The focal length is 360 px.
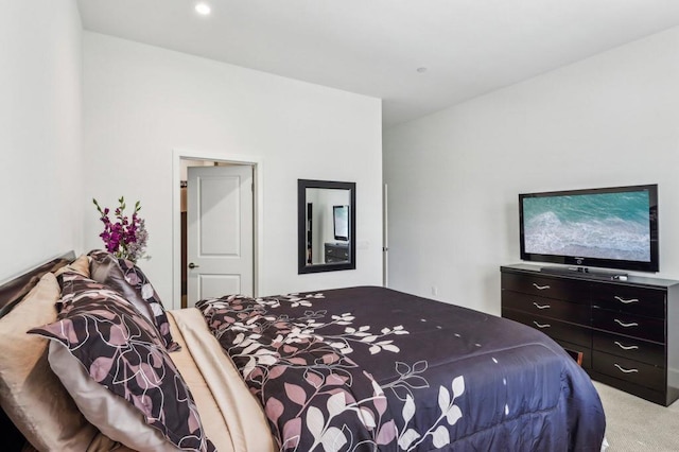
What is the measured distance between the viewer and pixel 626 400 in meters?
2.80

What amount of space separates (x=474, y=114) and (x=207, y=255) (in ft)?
12.4

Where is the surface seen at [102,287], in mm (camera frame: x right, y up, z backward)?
(-816, -210, -1238)

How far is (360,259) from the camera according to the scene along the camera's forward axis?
14.9 ft

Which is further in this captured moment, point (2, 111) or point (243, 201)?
point (243, 201)

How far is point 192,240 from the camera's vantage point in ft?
12.7

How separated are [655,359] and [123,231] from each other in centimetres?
405

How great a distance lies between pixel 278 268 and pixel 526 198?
2.80 meters

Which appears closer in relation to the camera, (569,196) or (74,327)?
(74,327)

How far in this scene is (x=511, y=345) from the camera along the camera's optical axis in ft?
5.32

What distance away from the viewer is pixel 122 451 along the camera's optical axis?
836mm

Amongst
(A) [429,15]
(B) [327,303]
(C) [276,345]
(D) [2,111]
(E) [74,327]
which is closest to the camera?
(E) [74,327]

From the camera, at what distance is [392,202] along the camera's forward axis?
6133 millimetres

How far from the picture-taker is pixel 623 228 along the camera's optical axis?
124 inches

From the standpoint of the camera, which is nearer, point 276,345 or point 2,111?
point 2,111

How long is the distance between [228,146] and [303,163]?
864 millimetres

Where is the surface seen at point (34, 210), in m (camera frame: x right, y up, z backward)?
(-1.26, 0.06, -1.49)

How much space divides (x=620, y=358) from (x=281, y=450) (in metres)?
3.20

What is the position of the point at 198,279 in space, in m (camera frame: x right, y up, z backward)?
(-1.51, -0.57, -3.86)

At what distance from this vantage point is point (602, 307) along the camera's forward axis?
307cm

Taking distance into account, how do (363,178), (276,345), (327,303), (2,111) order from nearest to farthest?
(2,111) → (276,345) → (327,303) → (363,178)

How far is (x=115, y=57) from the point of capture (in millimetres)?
3162

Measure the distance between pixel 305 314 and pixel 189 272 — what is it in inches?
87.8
